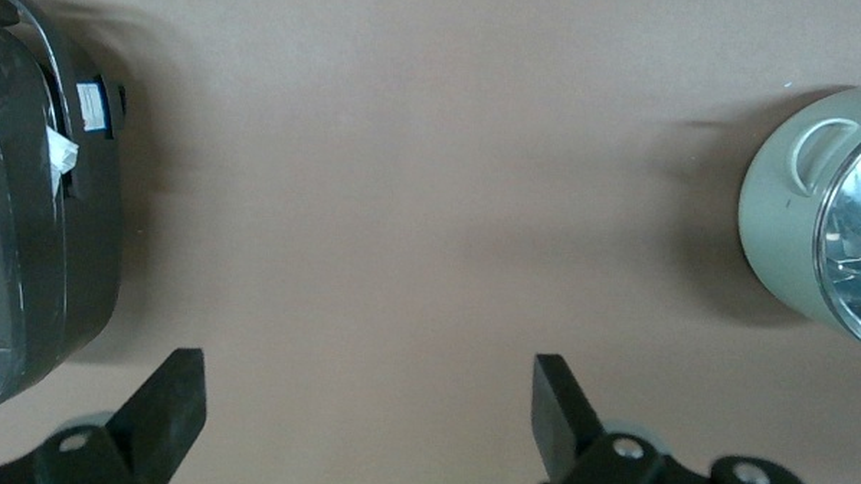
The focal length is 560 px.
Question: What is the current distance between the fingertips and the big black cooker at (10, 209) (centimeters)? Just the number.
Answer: 42.2

